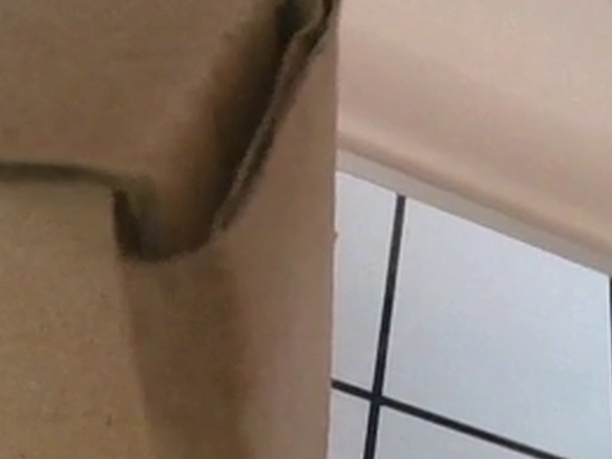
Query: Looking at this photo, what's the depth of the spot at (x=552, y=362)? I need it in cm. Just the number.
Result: 36.1
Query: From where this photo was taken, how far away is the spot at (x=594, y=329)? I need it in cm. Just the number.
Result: 38.0
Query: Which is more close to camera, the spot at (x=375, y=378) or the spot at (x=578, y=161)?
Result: spot at (x=375, y=378)
